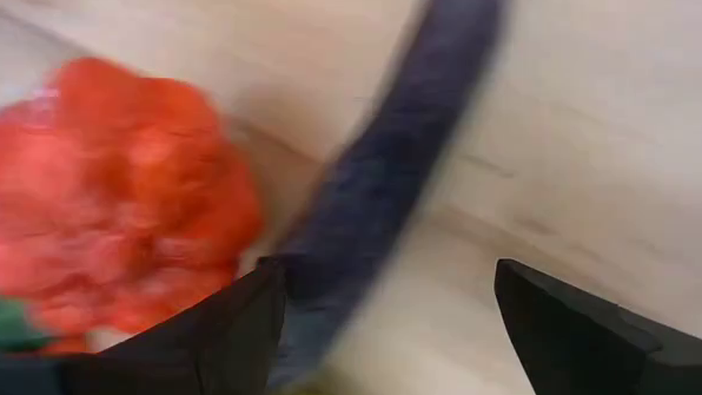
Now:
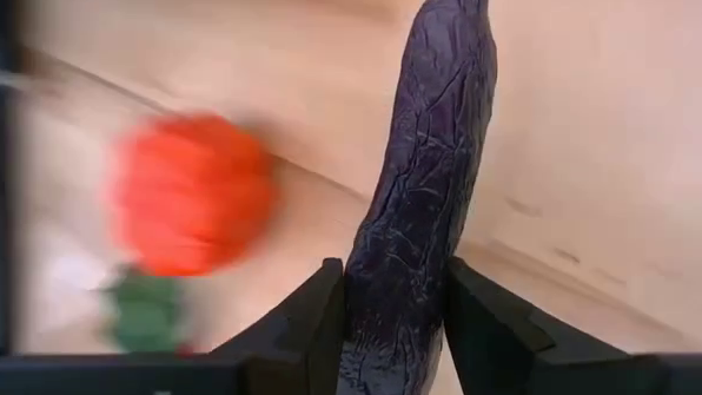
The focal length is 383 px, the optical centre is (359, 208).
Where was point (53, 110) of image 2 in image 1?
out of view
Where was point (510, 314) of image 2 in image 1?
on the gripper
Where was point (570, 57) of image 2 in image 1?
out of view
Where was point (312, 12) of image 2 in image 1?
out of view
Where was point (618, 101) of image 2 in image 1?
[626, 22]
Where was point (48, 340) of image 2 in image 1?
out of view
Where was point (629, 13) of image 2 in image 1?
out of view
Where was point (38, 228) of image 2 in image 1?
out of view
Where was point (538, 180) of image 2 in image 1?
[515, 125]
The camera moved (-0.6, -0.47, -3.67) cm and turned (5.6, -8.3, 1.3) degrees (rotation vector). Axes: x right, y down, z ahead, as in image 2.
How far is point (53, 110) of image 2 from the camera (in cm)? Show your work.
Match in image 1: out of view, so can't triangulate
Depth ≈ 31.2 cm
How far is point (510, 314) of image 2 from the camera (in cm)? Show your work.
Match in image 1: it moves with the camera, so can't triangulate
Depth ≈ 7.1 cm
